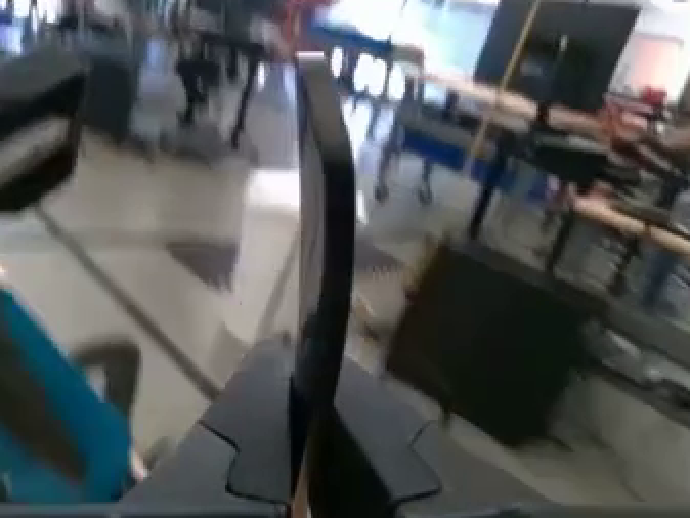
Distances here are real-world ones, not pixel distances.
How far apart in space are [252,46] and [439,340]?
110.68 inches

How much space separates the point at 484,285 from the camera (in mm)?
2283

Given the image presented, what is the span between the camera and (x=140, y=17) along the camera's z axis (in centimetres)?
436.6

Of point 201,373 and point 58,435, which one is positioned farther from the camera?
point 201,373

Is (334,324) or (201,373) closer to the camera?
(334,324)

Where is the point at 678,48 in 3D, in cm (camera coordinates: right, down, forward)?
(207.0, -133.4, 452.8)

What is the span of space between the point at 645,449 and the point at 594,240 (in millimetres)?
784

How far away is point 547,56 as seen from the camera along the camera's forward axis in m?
2.657

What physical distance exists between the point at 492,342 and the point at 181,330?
1090 mm

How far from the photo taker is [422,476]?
66mm

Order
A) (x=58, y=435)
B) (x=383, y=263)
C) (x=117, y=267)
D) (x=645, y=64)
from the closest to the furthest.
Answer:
(x=58, y=435)
(x=117, y=267)
(x=383, y=263)
(x=645, y=64)

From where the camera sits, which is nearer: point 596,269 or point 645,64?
point 596,269

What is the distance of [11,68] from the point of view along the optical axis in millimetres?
173

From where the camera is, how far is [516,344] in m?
2.277

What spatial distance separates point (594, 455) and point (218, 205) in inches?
91.18

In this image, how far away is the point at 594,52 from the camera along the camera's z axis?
8.578 feet

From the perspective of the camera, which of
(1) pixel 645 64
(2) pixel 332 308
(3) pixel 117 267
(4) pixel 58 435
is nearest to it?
(2) pixel 332 308

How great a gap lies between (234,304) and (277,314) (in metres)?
0.169

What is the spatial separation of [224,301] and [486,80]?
1.417m

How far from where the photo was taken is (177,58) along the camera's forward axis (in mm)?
4503

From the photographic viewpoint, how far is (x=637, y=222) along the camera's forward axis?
91.98 inches

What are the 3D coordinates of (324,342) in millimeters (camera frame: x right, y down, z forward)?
(-3, 10, 81)

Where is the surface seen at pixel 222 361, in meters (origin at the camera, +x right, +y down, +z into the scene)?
(-0.437, 0.360, 2.292)
